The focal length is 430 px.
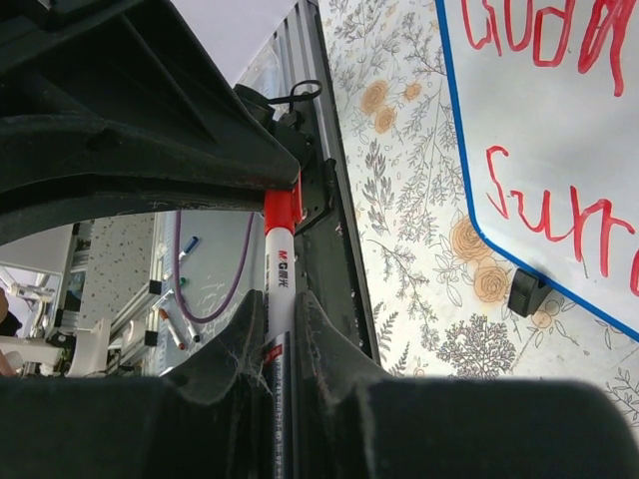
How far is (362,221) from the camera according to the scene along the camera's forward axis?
17.62 inches

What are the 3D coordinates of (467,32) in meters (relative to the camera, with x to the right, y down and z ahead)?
(0.074, -0.104, 0.223)

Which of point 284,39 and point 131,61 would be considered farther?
point 284,39

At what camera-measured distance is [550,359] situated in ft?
0.926

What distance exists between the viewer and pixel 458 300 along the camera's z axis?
341mm

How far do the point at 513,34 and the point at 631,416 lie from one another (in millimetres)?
209

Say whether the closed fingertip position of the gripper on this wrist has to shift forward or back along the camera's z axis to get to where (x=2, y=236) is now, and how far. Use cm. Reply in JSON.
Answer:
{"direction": "back", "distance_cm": 3.7}

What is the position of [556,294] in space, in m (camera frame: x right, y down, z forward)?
(0.152, 0.036, 0.290)

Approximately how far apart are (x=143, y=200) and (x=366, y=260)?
0.312 meters

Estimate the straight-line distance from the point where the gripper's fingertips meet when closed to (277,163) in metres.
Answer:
0.051

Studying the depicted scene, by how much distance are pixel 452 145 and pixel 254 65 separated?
51.1 cm

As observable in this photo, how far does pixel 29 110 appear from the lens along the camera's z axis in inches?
3.84

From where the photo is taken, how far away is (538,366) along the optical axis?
28.6cm

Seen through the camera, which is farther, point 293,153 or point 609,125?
point 293,153

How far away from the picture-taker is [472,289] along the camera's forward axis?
0.335 m

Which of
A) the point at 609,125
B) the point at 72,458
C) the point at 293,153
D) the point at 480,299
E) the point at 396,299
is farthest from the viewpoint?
the point at 293,153

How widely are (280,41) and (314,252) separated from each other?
1.349 ft

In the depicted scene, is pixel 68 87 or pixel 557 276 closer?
pixel 68 87

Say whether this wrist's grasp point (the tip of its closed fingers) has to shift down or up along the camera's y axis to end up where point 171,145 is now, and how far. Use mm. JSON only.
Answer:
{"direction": "up", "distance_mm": 48}

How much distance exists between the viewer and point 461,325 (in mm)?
334

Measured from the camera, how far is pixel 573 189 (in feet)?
0.705

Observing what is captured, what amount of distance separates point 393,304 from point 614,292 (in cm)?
18.5

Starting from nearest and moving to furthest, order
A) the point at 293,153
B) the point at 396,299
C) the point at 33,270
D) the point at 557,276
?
the point at 557,276 < the point at 396,299 < the point at 293,153 < the point at 33,270

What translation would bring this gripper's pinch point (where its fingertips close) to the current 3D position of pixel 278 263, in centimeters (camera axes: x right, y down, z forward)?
(-0.1, -1.2, -0.4)

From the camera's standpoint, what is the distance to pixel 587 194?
209 mm

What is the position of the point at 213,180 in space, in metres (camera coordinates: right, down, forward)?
(-0.036, -0.020, 0.143)

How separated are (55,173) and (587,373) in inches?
11.50
